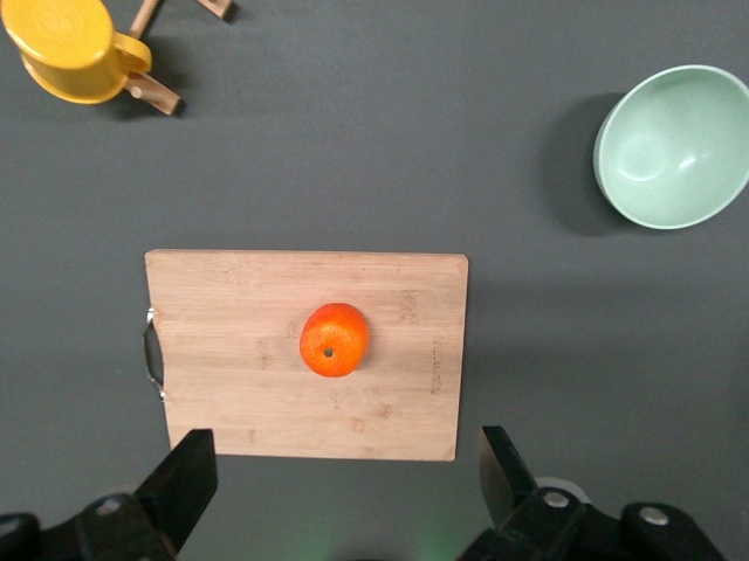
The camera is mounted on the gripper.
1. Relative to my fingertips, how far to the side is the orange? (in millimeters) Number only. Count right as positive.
-31
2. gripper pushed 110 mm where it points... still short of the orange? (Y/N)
Y
